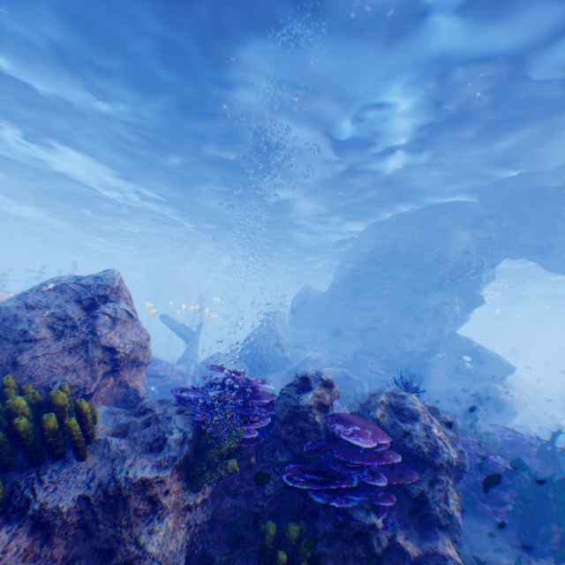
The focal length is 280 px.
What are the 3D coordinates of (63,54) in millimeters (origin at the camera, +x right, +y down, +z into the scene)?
(-7796, -8110, 10039)

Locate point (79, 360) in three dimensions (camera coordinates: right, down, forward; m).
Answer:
(-2.97, 1.14, 4.12)

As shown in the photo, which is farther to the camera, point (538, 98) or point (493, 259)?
point (493, 259)

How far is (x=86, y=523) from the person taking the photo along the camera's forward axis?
2609 millimetres

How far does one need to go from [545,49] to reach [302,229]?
16553mm

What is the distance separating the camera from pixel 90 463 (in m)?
2.83

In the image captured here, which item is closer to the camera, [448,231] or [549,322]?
[448,231]

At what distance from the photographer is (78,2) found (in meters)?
8.27

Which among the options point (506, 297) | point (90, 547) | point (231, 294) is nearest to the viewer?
point (90, 547)

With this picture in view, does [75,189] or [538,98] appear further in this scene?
[75,189]

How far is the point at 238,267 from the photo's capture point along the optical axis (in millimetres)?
40062

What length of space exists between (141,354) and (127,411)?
1.83 metres

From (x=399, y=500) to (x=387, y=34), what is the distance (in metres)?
11.0

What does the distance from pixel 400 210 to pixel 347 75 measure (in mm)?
10281

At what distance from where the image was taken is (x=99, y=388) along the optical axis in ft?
15.0

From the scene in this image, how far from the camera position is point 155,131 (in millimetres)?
13469

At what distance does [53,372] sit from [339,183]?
15.1 meters

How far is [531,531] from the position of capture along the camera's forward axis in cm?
462

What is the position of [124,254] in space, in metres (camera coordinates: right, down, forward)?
(-23.48, -4.14, 42.09)

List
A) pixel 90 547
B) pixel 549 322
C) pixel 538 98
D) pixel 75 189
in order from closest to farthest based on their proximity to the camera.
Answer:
pixel 90 547 < pixel 538 98 < pixel 75 189 < pixel 549 322

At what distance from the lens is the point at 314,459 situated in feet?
12.1

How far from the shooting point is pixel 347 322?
19.8 m

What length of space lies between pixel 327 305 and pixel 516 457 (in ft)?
52.1
